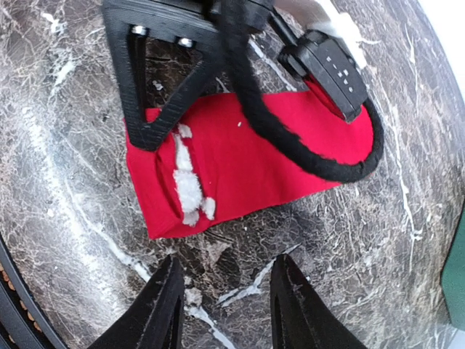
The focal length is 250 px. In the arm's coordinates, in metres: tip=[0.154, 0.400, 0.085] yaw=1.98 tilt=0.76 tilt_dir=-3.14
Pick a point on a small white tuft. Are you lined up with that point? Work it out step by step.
Small white tuft: at (208, 203)
Spot straight below the gripper: (189, 234)
Gap right in the picture ≈ 0.012 m
Gap up in the picture ≈ 0.019 m
Picture right, in the arm's axes = (cos(yaw), sin(yaw)) = (cos(1.98), sin(1.98)) = (-0.398, 0.917)
Picture up, in the arm's axes = (-sin(yaw), cos(yaw)) = (-0.917, -0.398)
Move = gap right × picture right + gap up × picture up = 0.012 × (-0.398, 0.917) + 0.019 × (-0.917, -0.398) = (-0.022, 0.003) m
New position = tip + move = (0.154, 0.400) + (-0.022, 0.003) = (0.132, 0.403) m
Distance to move = √((-0.022)² + 0.003²) = 0.022 m
Lined up (within 0.02 m)? 0.022 ≥ 0.02, so no
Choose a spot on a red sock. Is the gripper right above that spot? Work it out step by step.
Red sock: at (244, 177)
Spot straight below the gripper: (189, 234)
Gap right in the picture ≈ 0.036 m
Gap up in the picture ≈ 0.035 m
Picture right, in the arm's axes = (cos(yaw), sin(yaw)) = (cos(1.98), sin(1.98)) = (-0.398, 0.917)
Picture up, in the arm's axes = (-sin(yaw), cos(yaw)) = (-0.917, -0.398)
Move = gap right × picture right + gap up × picture up = 0.036 × (-0.398, 0.917) + 0.035 × (-0.917, -0.398) = (-0.046, 0.019) m
New position = tip + move = (0.154, 0.400) + (-0.046, 0.019) = (0.108, 0.419) m
Distance to move = √((-0.046)² + 0.019²) = 0.050 m
Lined up (within 0.02 m)? 0.050 ≥ 0.02, so no
